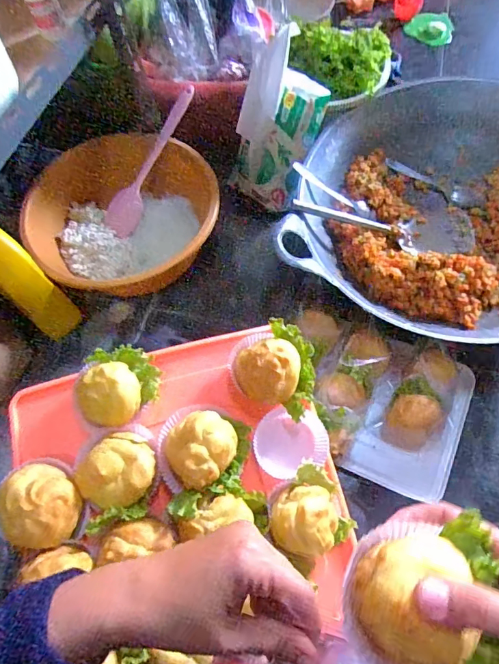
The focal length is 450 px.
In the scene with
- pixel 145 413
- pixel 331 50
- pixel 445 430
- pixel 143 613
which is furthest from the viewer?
pixel 331 50

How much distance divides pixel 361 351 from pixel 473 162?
0.38 meters

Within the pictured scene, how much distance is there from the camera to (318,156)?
0.68 metres

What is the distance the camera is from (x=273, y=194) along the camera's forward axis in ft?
2.35

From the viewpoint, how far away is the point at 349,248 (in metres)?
0.66

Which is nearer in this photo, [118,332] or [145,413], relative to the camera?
[145,413]

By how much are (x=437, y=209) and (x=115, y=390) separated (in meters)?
0.57

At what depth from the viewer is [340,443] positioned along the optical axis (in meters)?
0.52

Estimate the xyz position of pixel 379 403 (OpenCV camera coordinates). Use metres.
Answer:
(0.171, 0.094, 0.582)

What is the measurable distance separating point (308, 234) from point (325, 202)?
105mm

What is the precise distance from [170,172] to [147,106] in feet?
0.36

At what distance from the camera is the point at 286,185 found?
0.70 metres

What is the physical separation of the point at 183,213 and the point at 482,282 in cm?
47.9

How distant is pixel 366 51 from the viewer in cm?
66.7

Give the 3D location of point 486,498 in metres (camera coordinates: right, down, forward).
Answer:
(0.290, 0.204, 0.539)

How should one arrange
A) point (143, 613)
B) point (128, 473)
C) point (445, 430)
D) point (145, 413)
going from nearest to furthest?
1. point (143, 613)
2. point (128, 473)
3. point (145, 413)
4. point (445, 430)

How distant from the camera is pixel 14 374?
0.67 m

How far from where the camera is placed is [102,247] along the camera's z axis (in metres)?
0.69

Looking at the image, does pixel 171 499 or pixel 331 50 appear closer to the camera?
pixel 171 499

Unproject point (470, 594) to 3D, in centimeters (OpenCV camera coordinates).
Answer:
(10.3, 12.2, 20.4)

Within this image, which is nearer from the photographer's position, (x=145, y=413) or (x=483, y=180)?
(x=145, y=413)

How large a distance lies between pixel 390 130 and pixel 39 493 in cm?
71.7

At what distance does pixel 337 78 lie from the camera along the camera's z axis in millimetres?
679
